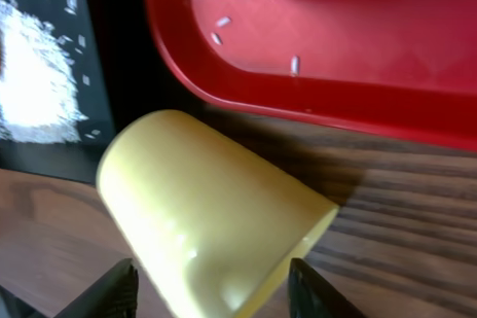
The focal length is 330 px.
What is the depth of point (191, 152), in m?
0.13
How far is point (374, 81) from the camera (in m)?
0.12
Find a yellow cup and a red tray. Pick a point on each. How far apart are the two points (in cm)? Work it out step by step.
Yellow cup: at (206, 223), depth: about 10.9 cm
Red tray: at (379, 74), depth: about 11.5 cm
Difference across the image: about 7.9 cm
Depth difference = 11.5 - 10.9 = 0.6 cm
Straight-line distance = sqrt(difference across the image^2 + depth difference^2) = sqrt(7.9^2 + 0.6^2) = 7.9 cm
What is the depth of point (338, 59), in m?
0.12
